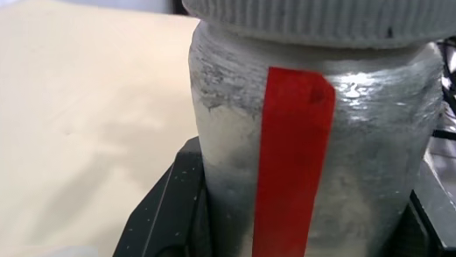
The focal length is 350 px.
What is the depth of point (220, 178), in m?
0.064
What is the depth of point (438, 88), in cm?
6.1
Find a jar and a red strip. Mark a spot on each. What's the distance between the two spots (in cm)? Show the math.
Jar: pixel (311, 199), depth: about 5.8 cm
Red strip: pixel (288, 199), depth: about 5.8 cm
Offset across the image: about 0.4 cm
Depth offset = 5.8 - 5.8 = 0.0 cm
Total distance = sqrt(offset across the image^2 + depth offset^2) = sqrt(0.4^2 + 0.0^2) = 0.4 cm
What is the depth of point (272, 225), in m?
0.061
